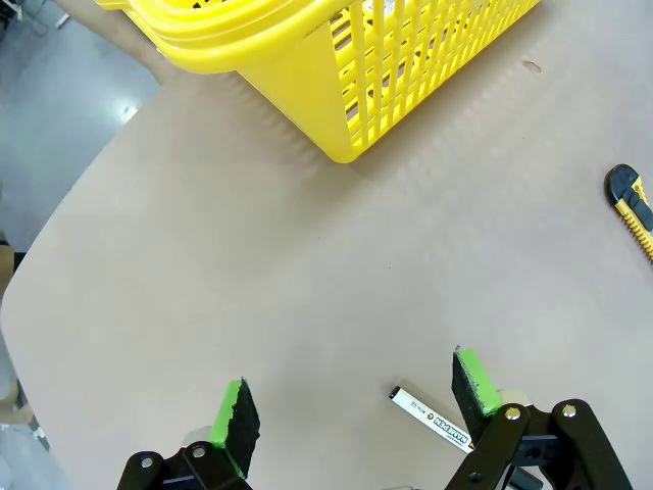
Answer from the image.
Along the camera's viewing axis, the marker at column 431, row 418 is 0.222m out.
A straight line from pixel column 211, row 360 to pixel column 340, row 343 would be 0.098m long.
The distance from the camera to pixel column 99, row 205 is 0.302m.
The straight-line distance between the marker at column 431, row 418 and pixel column 484, row 89 is 0.242m.
In camera coordinates, pixel column 198, row 213 has a depth of 0.277m.
Looking through the camera, pixel column 61, row 406 is about 0.285m away.
